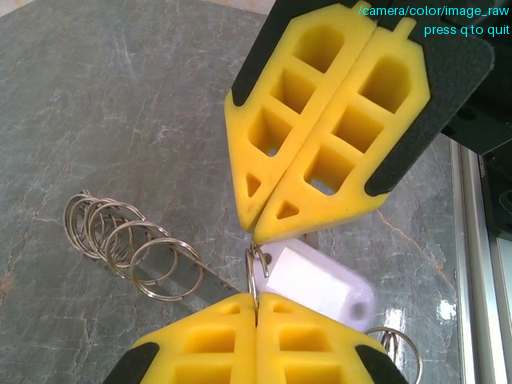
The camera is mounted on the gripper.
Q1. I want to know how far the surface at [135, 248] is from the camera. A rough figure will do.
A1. The camera sees the surface at [135, 248] at a depth of 28 cm.

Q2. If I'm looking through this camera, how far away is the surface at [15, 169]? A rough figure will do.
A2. The distance between the lens and the surface at [15, 169] is 32 cm.

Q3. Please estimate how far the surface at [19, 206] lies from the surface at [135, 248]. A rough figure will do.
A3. The distance of the surface at [19, 206] from the surface at [135, 248] is about 13 cm.

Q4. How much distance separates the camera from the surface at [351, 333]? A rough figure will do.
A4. The surface at [351, 333] lies at roughly 7 cm from the camera.

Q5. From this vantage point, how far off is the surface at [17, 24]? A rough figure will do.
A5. In this image, the depth of the surface at [17, 24] is roughly 50 cm.

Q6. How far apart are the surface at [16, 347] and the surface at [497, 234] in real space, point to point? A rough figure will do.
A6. Measured point to point, the surface at [16, 347] and the surface at [497, 234] are 43 cm apart.

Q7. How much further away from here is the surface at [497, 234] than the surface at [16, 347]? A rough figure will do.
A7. The additional distance from the camera to the surface at [497, 234], beyond the surface at [16, 347], is 8 cm.

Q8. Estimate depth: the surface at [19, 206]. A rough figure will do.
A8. Measured from the camera, the surface at [19, 206] is 30 cm away.

